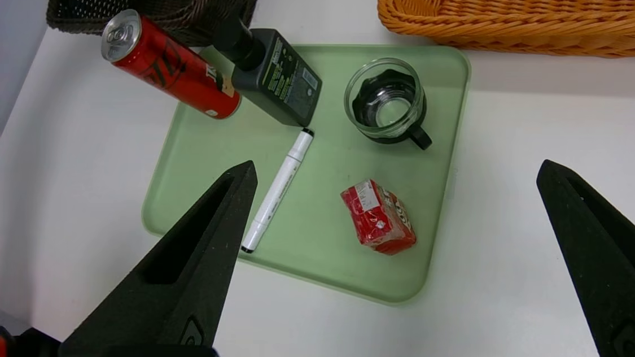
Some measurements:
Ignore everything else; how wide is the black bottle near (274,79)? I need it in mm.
71 millimeters
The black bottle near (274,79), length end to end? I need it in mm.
135 millimeters
